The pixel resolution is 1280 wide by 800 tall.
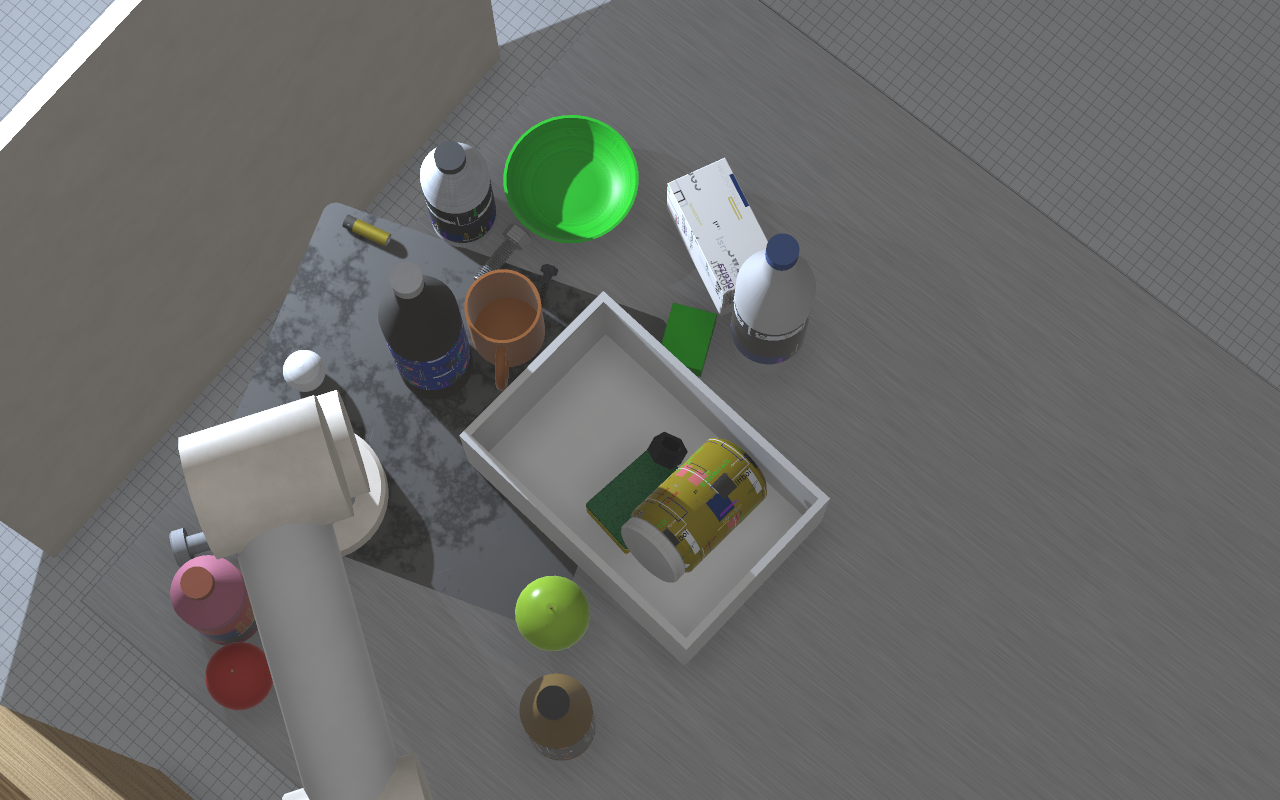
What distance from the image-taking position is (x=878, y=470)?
232.5 cm

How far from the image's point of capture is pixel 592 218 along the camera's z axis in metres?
2.385

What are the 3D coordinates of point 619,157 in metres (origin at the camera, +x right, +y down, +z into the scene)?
(-0.021, -0.252, 2.387)

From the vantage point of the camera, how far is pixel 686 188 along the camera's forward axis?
7.590ft

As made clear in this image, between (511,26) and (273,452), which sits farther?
(511,26)

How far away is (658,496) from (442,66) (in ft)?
3.749

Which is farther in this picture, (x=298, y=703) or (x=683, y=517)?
(x=683, y=517)

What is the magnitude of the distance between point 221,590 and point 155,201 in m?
0.668

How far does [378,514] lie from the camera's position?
228.3 centimetres

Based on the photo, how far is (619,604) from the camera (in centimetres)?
229.0

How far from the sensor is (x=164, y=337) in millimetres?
2968

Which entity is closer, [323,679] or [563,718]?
[323,679]

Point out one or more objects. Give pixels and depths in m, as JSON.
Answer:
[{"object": "battery", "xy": [366, 230], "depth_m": 2.373}, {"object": "bottle", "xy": [558, 716], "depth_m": 2.056}]

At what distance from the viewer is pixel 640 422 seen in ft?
7.659

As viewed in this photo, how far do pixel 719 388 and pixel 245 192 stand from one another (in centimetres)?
81.4

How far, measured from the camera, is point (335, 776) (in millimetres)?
1811

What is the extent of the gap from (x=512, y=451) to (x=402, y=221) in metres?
1.035

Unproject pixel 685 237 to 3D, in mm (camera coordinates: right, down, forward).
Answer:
(47, -166, 2357)
